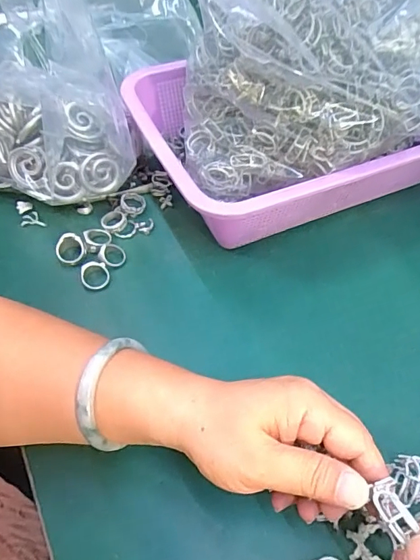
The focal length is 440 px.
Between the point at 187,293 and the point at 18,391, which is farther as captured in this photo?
the point at 187,293

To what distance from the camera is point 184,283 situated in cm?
38.3

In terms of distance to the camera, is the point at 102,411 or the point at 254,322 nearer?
the point at 102,411

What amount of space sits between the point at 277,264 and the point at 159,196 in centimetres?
14.1

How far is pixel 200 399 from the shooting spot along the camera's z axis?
0.766 feet

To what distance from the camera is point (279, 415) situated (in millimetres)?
214

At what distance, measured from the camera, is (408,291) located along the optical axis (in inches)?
14.86

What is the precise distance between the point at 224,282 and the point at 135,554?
0.698 ft

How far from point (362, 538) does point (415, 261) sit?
0.249 m

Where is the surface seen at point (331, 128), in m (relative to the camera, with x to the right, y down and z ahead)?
(0.093, -0.115, 0.329)

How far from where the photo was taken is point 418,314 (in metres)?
0.362

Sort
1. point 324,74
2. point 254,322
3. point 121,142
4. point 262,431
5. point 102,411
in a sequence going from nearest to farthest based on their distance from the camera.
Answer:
point 262,431 → point 102,411 → point 324,74 → point 254,322 → point 121,142

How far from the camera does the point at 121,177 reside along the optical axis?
1.396 ft

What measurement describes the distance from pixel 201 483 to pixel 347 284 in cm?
20.8

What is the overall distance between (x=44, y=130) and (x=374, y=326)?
0.340 metres

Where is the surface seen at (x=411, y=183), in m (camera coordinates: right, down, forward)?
(0.214, -0.102, 0.449)

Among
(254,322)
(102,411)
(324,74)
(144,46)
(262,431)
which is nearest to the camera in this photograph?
(262,431)

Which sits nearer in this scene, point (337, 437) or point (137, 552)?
point (337, 437)

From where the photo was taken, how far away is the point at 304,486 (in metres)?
0.203

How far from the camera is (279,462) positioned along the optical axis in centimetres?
20.5

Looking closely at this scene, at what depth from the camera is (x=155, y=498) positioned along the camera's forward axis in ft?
0.917

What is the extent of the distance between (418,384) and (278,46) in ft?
0.879

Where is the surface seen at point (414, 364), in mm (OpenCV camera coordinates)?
(164, 67, 333)
